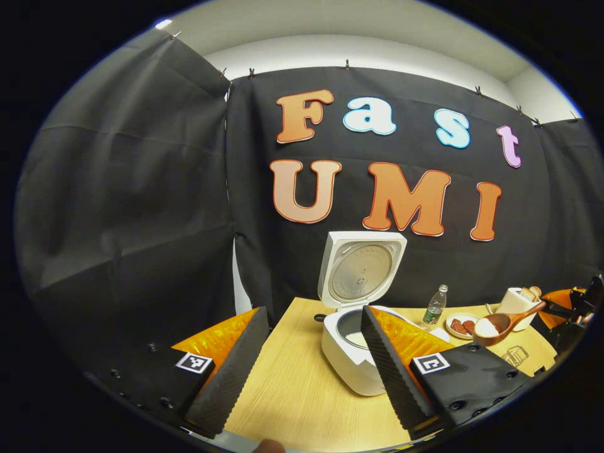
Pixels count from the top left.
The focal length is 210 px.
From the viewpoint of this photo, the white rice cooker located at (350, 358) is 32.6 cm away.
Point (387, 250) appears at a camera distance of 50.3 cm.
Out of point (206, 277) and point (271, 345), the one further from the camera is point (206, 277).
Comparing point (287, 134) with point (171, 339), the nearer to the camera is point (171, 339).
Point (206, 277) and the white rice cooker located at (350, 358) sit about 71.5 cm from each other.
